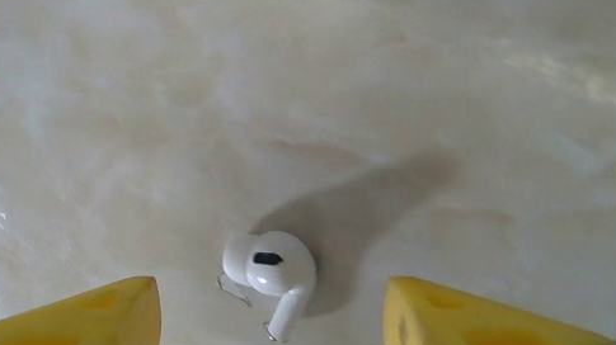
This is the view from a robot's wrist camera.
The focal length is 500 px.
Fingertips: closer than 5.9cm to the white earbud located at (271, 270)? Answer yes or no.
yes
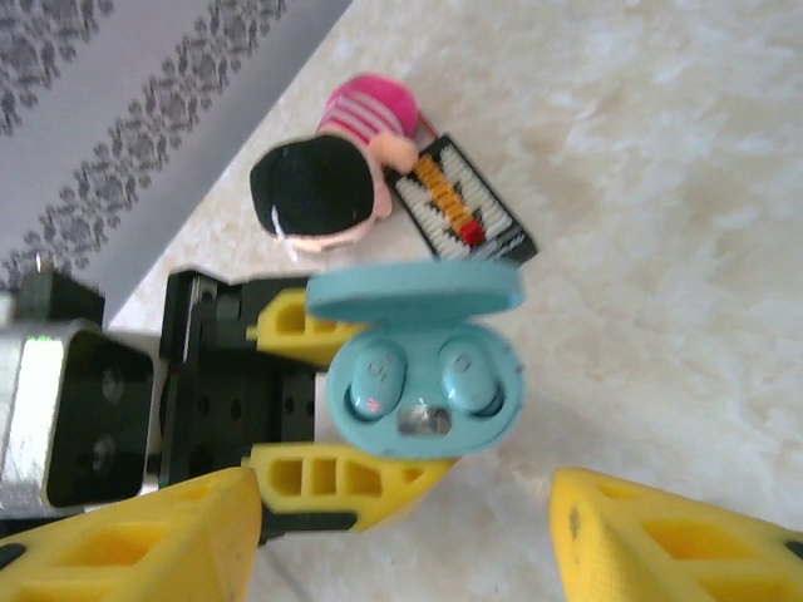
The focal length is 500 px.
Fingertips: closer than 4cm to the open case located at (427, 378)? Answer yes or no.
no
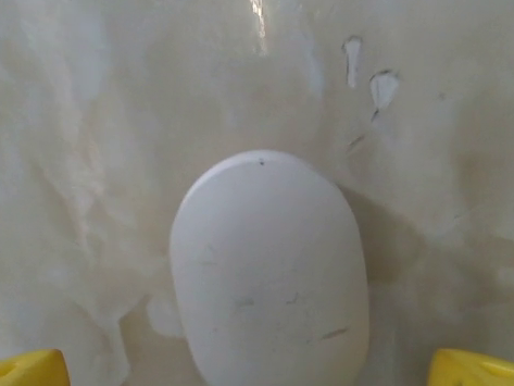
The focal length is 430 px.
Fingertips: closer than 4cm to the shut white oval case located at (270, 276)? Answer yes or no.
yes
